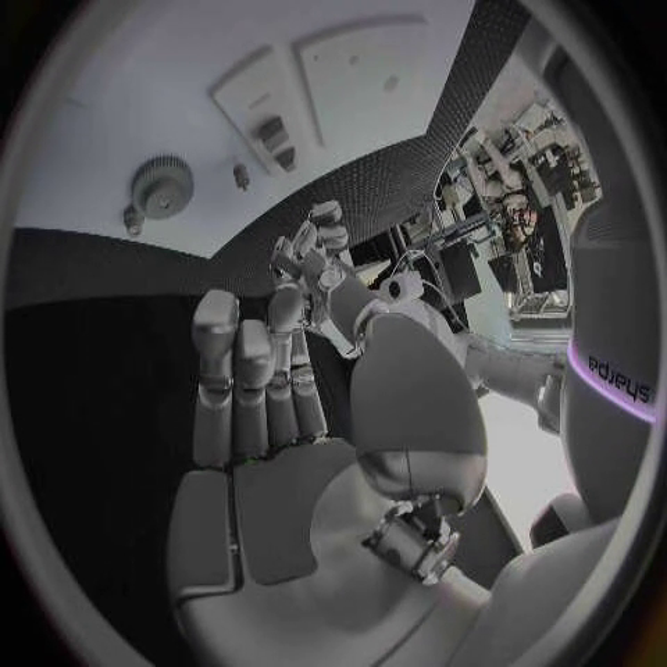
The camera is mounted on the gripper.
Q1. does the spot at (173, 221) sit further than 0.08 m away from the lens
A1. Yes.

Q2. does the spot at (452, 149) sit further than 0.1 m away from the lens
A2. Yes.

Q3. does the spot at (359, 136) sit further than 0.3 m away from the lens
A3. No.

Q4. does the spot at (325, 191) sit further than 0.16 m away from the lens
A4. Yes.

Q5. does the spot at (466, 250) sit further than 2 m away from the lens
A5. No.

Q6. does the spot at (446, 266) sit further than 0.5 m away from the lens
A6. Yes.

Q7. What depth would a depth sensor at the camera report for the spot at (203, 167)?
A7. Approximately 0.129 m.

